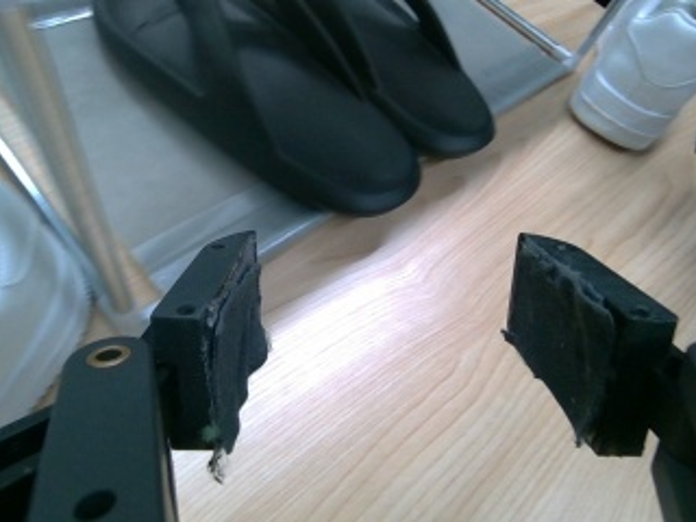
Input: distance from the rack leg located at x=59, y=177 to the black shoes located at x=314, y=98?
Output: 20 cm
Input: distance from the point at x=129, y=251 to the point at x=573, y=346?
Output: 23 cm
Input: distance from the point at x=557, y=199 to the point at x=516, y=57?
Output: 17 cm
